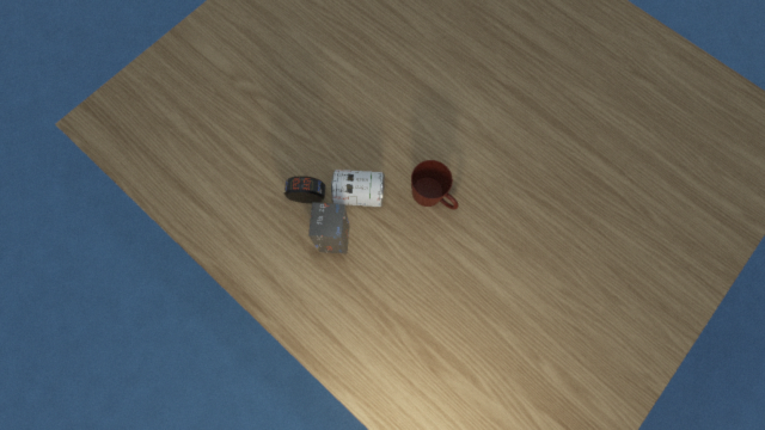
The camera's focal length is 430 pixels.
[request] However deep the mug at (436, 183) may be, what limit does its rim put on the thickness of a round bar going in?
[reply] 83 millimeters
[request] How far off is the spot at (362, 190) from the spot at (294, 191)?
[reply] 139 millimeters
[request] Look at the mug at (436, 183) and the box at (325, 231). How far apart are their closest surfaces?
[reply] 146 millimeters
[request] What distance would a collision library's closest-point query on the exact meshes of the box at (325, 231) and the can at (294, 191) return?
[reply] 44 millimeters
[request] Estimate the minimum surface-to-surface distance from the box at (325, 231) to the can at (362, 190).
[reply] 37 millimeters
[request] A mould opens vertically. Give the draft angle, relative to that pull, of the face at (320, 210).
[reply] 90°
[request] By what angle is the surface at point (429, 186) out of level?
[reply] 1°
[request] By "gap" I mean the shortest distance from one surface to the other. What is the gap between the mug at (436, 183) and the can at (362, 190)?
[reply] 55 millimeters
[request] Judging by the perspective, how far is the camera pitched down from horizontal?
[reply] 74°
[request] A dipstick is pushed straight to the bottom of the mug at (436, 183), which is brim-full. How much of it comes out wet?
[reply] 79 millimeters
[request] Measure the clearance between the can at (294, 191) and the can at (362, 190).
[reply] 15 millimeters
